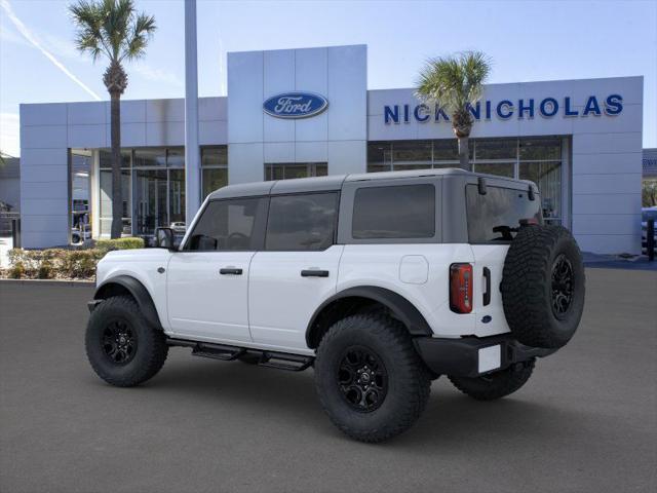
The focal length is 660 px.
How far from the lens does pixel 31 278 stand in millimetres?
16172

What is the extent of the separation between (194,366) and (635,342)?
5479 mm

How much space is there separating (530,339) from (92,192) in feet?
99.4

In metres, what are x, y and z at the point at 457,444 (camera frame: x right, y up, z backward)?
(0.90, -1.38, -4.62)

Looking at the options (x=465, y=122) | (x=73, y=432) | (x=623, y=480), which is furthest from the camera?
(x=465, y=122)

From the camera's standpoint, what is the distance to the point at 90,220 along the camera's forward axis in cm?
3153

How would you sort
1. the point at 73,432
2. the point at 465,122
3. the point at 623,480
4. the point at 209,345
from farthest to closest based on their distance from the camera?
1. the point at 465,122
2. the point at 209,345
3. the point at 73,432
4. the point at 623,480

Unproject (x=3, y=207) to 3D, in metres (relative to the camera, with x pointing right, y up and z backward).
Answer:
(-28.56, 3.38, -57.97)

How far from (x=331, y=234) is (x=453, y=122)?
18.8 metres

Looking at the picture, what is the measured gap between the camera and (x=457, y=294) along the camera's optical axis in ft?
14.1

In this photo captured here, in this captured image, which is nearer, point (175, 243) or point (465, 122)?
point (175, 243)

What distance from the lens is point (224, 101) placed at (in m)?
27.6

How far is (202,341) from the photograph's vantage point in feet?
19.3

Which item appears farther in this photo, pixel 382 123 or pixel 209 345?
pixel 382 123

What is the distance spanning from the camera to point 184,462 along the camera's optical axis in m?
4.20

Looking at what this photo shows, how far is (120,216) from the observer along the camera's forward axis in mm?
25594

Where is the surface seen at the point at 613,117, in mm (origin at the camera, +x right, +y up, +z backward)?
(10515, 4755, -24344)

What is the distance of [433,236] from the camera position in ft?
14.8

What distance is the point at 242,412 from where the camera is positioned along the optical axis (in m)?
5.41

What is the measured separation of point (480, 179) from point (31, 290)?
497 inches

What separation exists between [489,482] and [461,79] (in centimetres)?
1995

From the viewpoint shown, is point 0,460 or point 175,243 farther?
point 175,243

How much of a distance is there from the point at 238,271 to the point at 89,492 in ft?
7.07
